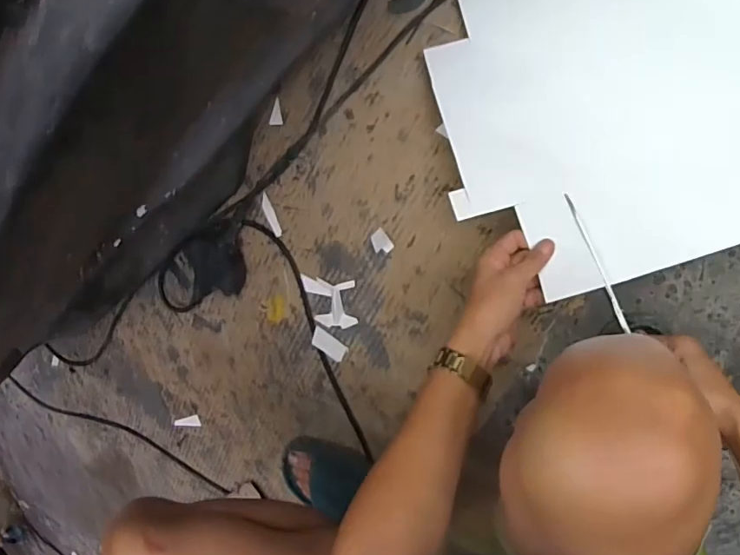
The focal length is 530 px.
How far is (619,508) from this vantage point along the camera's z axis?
21.4 centimetres

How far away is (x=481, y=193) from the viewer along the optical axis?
0.50 meters

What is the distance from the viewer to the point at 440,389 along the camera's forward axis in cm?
41.6

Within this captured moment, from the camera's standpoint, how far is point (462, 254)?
590 mm

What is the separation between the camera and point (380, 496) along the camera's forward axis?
36.6 centimetres

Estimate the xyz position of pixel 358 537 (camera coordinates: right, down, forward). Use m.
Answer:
(-0.018, 0.181, 0.346)

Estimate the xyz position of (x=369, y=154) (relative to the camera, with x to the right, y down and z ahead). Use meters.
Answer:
(-0.003, -0.137, 0.591)

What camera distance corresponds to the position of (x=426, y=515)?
0.36 metres

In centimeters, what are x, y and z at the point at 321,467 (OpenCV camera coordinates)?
(-7.5, 24.6, 67.3)

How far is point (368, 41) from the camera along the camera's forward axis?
551 mm

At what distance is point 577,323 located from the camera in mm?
580

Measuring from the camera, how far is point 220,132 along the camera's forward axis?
1.647ft
